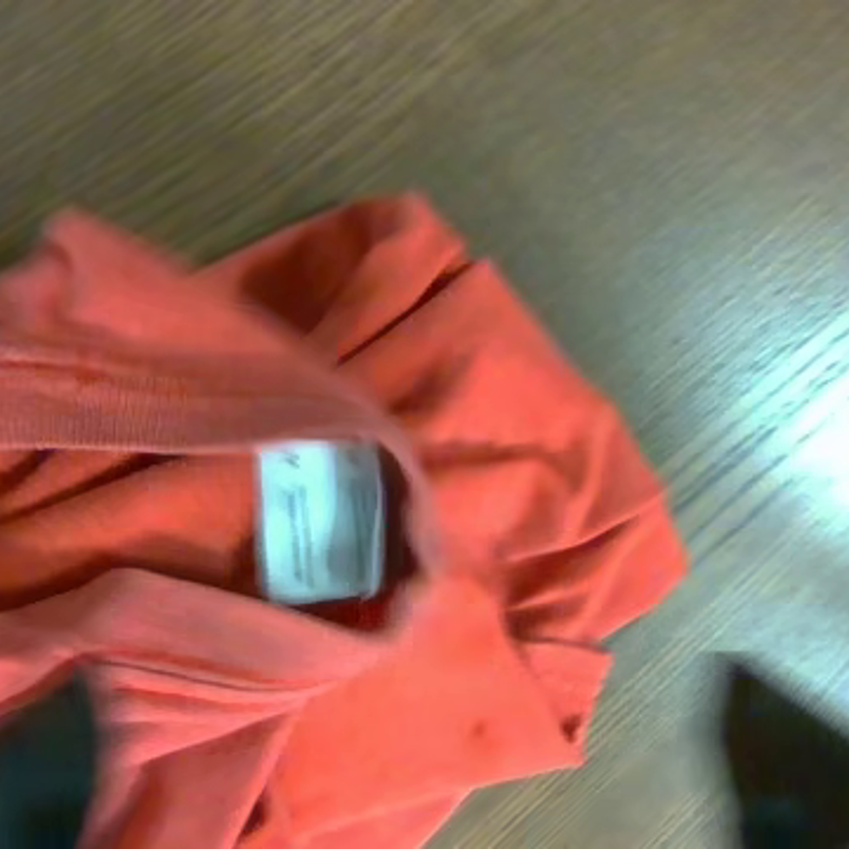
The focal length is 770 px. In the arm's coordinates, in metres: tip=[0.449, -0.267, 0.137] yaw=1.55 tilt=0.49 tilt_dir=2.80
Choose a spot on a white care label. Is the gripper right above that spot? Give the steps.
White care label: pixel (321, 534)
Where the gripper would land: (355, 586)
Gap right in the picture: about -0.007 m
Gap up in the picture: about 0.011 m
Picture right, in the arm's axes = (cos(yaw), sin(yaw)) = (cos(1.55), sin(1.55)) = (0.021, 1.000)
Picture up, in the arm's axes = (-sin(yaw), cos(yaw)) = (-1.000, 0.021)
Move = gap right * picture right + gap up * picture up = -0.007 * (0.021, 1.000) + 0.011 * (-1.000, 0.021) = (-0.011, -0.007) m
Goal = tip + move = (0.449, -0.267) + (-0.011, -0.007) = (0.438, -0.274) m
Length of the move = sqrt((-0.011)^2 + (-0.007)^2) = 0.013 m
Lined up (within 0.02 m)? 0.013 < 0.02, so yes
